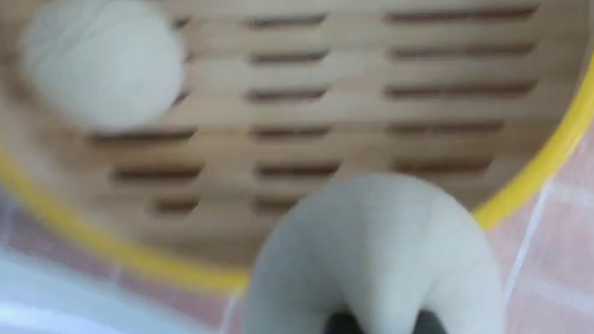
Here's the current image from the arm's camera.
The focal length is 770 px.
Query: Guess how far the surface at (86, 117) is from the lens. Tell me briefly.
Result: The depth at the surface at (86, 117) is 25.8 cm.
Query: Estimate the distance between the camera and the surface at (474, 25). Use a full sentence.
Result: From the viewpoint of this photo, the surface at (474, 25) is 25.3 cm away.
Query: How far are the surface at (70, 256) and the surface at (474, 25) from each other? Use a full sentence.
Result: The 3D distance between the surface at (70, 256) and the surface at (474, 25) comes to 17.9 cm.
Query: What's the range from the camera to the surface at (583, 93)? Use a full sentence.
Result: The distance between the camera and the surface at (583, 93) comes out to 22.7 cm.
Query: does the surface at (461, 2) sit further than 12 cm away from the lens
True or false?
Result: True
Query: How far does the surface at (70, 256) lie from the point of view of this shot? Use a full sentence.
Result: The distance between the lens and the surface at (70, 256) is 31.2 cm.
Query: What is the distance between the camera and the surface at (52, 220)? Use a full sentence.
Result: The surface at (52, 220) lies at roughly 25.8 cm from the camera.
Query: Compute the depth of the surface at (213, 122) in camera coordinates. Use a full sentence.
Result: Seen from the camera, the surface at (213, 122) lies at a depth of 27.0 cm.
